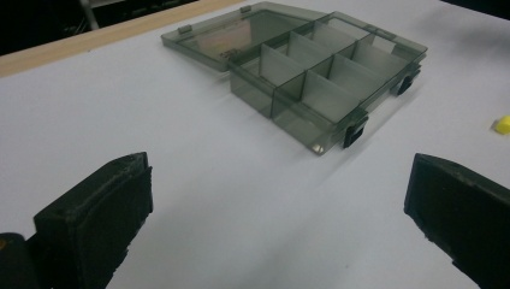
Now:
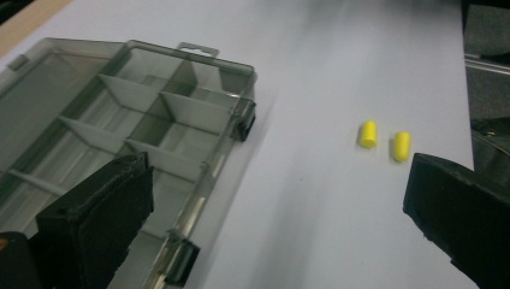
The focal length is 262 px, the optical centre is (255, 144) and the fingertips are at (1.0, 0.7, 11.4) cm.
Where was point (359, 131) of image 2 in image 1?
[494, 122]
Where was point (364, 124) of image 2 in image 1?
[502, 117]
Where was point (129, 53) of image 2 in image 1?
[328, 20]
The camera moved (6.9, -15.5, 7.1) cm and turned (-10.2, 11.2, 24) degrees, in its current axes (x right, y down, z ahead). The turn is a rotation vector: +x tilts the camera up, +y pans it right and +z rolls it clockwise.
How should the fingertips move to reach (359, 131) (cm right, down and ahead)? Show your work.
Match in image 1: (494, 122)
Lens distortion: small
Without the rotation = (494, 122) rotated by (10.2, -11.2, -24) degrees = (390, 2)
Parallax in y = 2 - 131 = -129 px
Pixels from centre = 2 - 144 = -142 px
Depth = (focal length * move down - pixels from centre * move ahead) / parallax = (262 * (-15.5) - (-142) * 7.1) / (-129) = (-4061 - (-1008.2)) / (-129) = -3052.8 / (-129) = 23.7 cm
Right of the camera = (x - centre x) * depth / focal length = (359 - 255) * 23.7 / 262 = 9.4 cm
Down from the camera = (y - centre y) * depth / focal length = (131 - 144) * 23.7 / 262 = -1.2 cm
From the fingertips = (right, down, depth) - fingertips = (9.4, -1.2, 23.7) - (1.0, 0.7, 11.4) = (8.4, -1.9, 12.3) cm
Would the fingertips close on that exact spot? no
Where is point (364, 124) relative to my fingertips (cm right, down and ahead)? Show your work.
Match in image 1: (502, 117)
Lens distortion: small
Without the rotation = (502, 117) rotated by (10.2, -11.2, -24) degrees = (395, -5)
Parallax in y = -5 - 124 = -129 px
Pixels from centre = -5 - 144 = -149 px
Depth = (focal length * move down - pixels from centre * move ahead) / parallax = (262 * (-15.5) - (-149) * 7.1) / (-129) = (-4061 - (-1057.9)) / (-129) = -3003.1 / (-129) = 23.3 cm
Right of the camera = (x - centre x) * depth / focal length = (364 - 255) * 23.3 / 262 = 9.7 cm
Down from the camera = (y - centre y) * depth / focal length = (124 - 144) * 23.3 / 262 = -1.8 cm
From the fingertips = (right, down, depth) - fingertips = (9.7, -1.8, 23.3) - (1.0, 0.7, 11.4) = (8.7, -2.5, 11.9) cm
Would the fingertips close on that exact spot? no
